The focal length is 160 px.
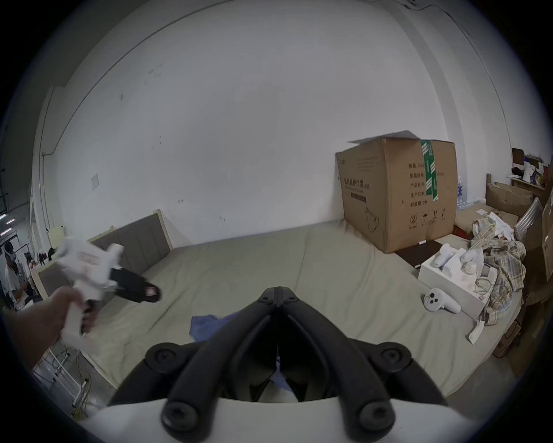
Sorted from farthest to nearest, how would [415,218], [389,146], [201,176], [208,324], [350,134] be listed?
[201,176] → [350,134] → [415,218] → [389,146] → [208,324]

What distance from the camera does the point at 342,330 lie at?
343 mm

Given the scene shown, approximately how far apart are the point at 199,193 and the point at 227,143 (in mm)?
444

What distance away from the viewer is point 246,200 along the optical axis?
1191 millimetres

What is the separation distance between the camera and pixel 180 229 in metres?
1.27

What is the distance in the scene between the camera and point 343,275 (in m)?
0.56

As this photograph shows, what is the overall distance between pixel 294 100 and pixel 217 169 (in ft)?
2.50

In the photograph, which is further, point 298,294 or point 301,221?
point 301,221

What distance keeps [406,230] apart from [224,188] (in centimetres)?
117.3

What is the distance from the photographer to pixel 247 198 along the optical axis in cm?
118.6

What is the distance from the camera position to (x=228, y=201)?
1197 mm

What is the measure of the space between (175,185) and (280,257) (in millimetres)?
1044

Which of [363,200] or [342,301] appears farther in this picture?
[363,200]

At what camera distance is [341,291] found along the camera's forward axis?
48.7 cm

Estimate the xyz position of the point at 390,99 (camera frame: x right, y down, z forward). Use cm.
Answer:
(95.3, -102.3, 88.2)

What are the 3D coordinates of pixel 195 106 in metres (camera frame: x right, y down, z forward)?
(-0.645, -0.919, 0.986)

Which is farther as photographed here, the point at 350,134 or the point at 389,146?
the point at 350,134

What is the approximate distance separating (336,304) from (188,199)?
1.25 m

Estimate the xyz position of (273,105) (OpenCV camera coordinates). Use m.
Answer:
(-0.022, -0.831, 0.988)

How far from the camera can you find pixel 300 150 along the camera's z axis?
42.47 inches

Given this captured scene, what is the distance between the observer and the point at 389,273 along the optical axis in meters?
0.49

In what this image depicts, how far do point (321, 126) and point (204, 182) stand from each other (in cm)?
96.6

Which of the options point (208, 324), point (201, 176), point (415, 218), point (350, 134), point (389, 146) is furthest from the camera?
point (201, 176)
